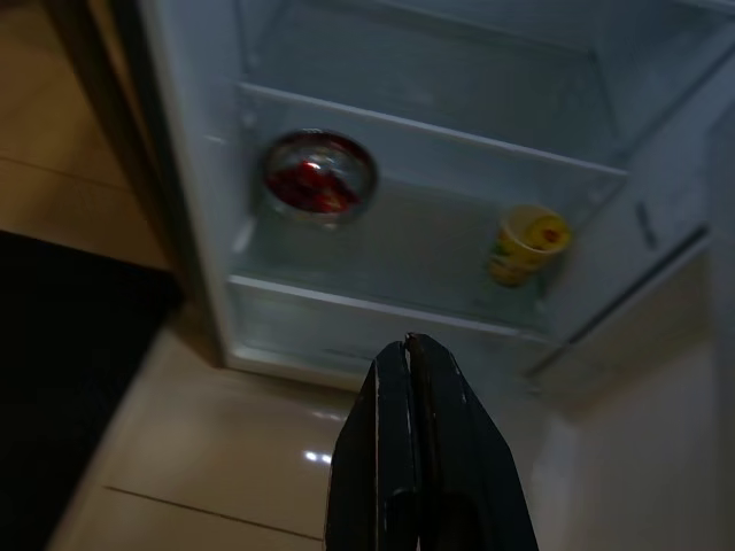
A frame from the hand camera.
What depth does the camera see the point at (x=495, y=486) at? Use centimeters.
Approx. 6.8 cm.

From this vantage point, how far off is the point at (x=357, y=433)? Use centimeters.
Approx. 7.8 cm.

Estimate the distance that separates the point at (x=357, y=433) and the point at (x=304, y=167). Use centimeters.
Approx. 58.0 cm.

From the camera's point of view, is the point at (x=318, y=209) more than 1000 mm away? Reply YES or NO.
NO.

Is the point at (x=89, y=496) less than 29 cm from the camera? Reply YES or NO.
NO.

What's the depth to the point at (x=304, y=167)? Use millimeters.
Approx. 628 mm.

